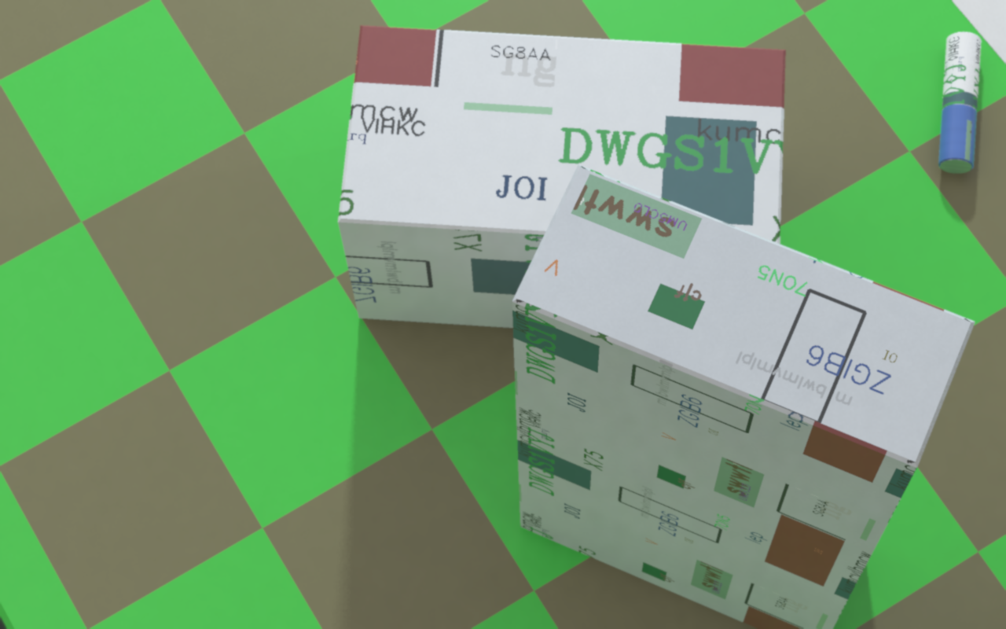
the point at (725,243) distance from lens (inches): 18.4
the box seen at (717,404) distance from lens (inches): 18.3
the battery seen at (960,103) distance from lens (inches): 26.0
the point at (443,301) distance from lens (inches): 24.9
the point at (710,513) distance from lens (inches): 21.1
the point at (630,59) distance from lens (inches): 23.6
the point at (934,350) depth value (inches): 18.0
